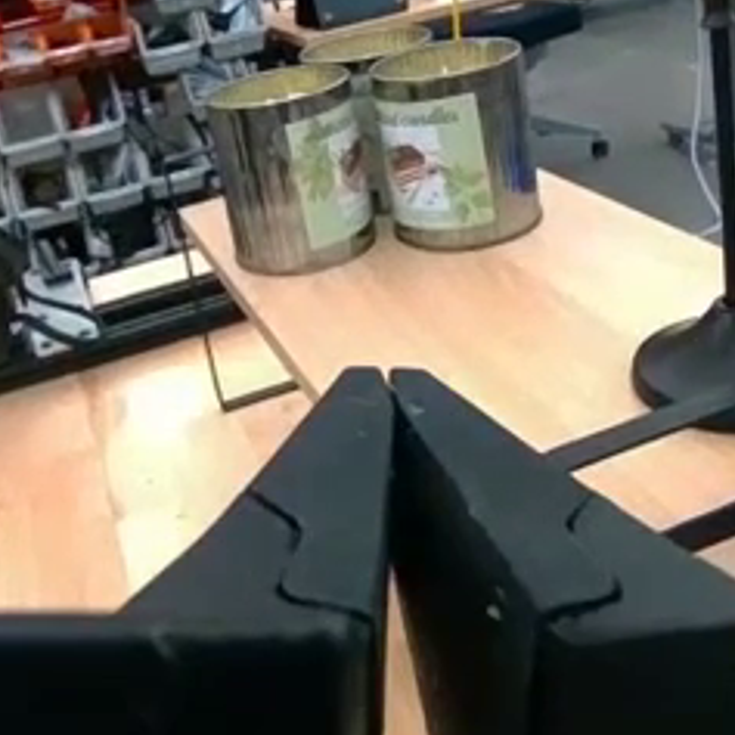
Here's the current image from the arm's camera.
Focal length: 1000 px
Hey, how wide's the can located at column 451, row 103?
0.073 m.
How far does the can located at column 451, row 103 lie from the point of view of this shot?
0.471 m.
